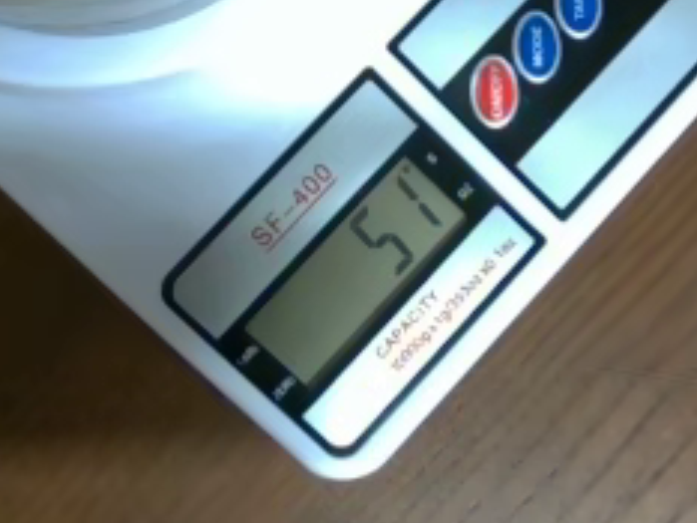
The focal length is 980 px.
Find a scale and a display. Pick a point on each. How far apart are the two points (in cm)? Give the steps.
Scale: pixel (324, 162), depth ≈ 21.2 cm
Display: pixel (405, 222), depth ≈ 21.4 cm
Gap in the image plane ≈ 2.2 cm
Depth gap = 21.4 − 21.2 = 0.2 cm
Straight-line distance = √(gap in the image plane² + depth gap²) = √(2.2² + 0.2²) = 2.2 cm
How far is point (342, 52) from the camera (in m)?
0.213
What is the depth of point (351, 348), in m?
0.212
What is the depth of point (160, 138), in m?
0.207
